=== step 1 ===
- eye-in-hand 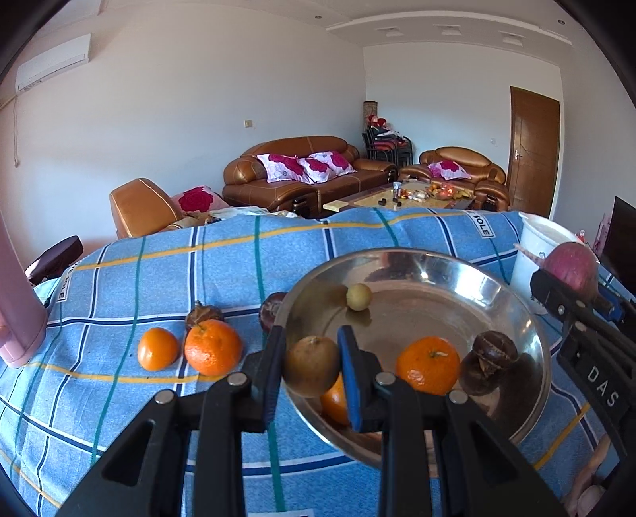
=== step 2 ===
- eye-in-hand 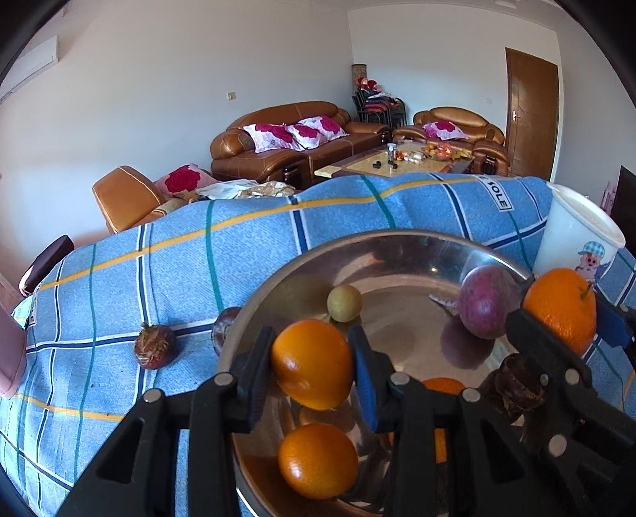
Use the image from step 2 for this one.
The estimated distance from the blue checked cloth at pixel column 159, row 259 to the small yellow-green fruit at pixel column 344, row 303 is seventeen centimetres.
